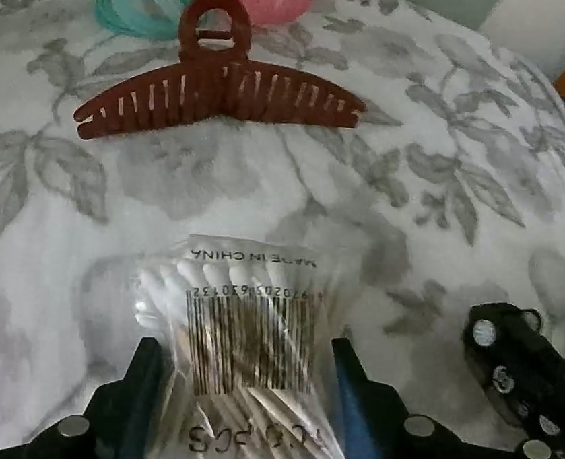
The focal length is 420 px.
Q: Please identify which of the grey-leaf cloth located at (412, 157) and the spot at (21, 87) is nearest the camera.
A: the spot at (21, 87)
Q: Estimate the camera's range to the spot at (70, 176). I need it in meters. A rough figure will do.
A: Looks like 0.15 m.
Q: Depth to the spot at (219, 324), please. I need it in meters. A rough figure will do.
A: I'd estimate 0.10 m.
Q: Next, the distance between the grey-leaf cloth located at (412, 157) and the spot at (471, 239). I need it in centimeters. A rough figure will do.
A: I'd say 5 cm.
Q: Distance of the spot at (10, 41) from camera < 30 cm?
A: yes
